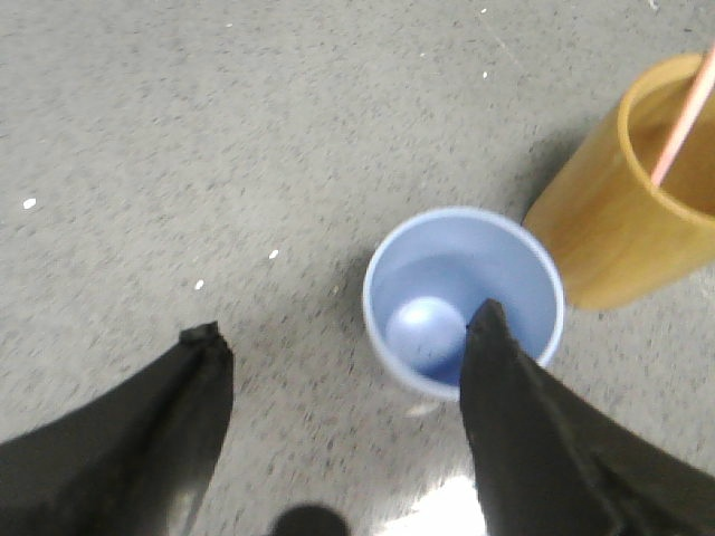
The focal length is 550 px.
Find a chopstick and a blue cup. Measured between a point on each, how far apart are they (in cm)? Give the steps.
Chopstick: at (686, 123), depth ≈ 23.8 cm
Blue cup: at (453, 257), depth ≈ 26.1 cm
Offset across the image ≈ 11.2 cm
Depth offset = 26.1 − 23.8 = 2.3 cm
Total distance = √(offset across the image² + depth offset²) = √(11.2² + 2.3²) = 11.4 cm
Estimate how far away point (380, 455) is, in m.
0.29
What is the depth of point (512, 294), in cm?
24.9
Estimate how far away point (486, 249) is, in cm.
24.4
